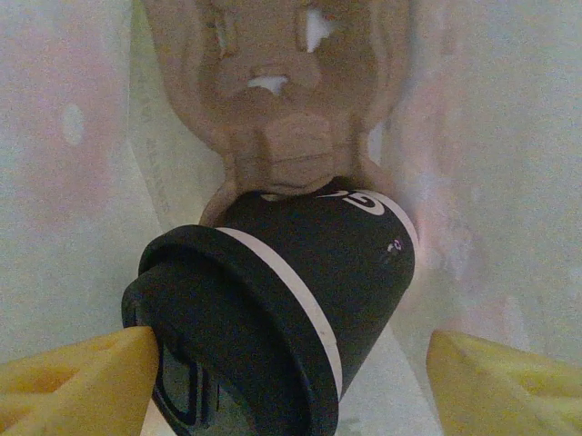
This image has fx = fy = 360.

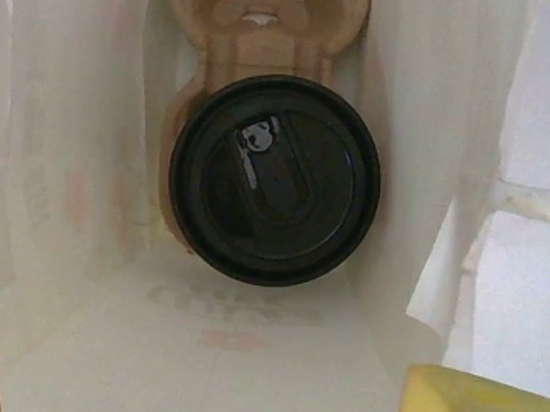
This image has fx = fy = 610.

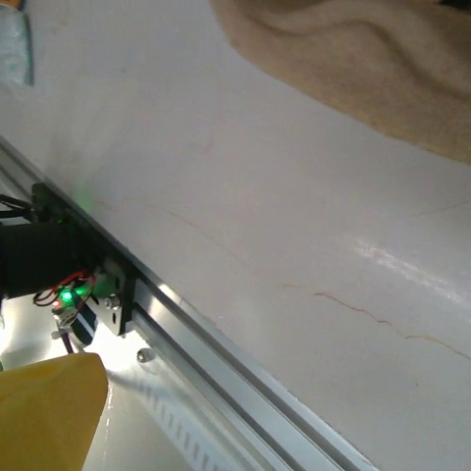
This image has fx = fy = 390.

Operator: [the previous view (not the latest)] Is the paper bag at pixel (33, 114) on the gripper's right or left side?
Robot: Left.
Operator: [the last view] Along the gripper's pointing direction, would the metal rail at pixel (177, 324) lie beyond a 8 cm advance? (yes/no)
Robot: Yes.
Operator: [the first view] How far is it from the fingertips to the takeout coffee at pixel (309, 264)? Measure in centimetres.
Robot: The fingertips are 2 cm from the takeout coffee at pixel (309, 264).
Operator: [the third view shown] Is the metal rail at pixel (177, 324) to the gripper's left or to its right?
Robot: I'd say left.
